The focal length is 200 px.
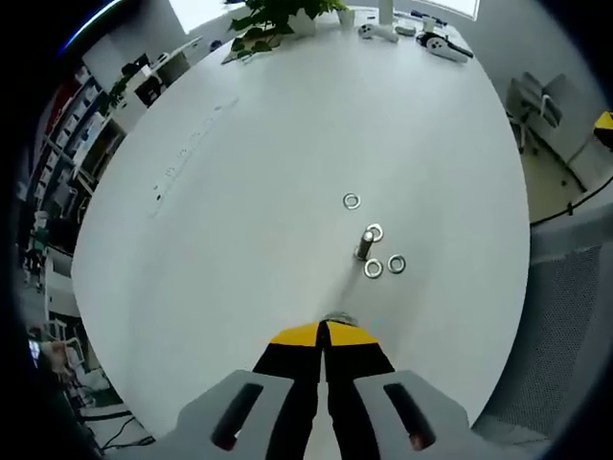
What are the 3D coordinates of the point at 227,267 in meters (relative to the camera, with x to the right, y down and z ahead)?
(-0.110, 0.040, 0.219)

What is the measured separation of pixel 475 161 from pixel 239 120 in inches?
15.74

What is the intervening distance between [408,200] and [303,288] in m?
0.153

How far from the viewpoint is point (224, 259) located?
0.729 ft

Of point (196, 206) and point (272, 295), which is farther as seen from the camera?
point (196, 206)

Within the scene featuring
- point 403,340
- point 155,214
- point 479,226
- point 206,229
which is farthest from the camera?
point 155,214

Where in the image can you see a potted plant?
(273,17)

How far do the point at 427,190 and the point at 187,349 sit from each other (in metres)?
0.368

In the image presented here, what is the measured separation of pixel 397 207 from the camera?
0.217 meters

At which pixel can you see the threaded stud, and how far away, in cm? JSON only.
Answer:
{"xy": [364, 243], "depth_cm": 16.0}

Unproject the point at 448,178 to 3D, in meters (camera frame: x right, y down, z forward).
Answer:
(0.168, -0.073, 0.221)

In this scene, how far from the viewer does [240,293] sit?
0.679 feet

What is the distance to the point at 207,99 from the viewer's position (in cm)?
36.6

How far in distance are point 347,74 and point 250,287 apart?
1.396 ft

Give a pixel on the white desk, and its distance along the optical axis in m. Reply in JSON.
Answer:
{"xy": [267, 172], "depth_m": 0.253}

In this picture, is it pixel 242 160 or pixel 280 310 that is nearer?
pixel 280 310

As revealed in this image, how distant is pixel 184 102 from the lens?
397mm

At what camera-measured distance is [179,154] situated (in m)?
0.304

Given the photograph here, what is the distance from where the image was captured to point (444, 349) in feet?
0.526

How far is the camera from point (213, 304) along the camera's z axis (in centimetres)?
20.6
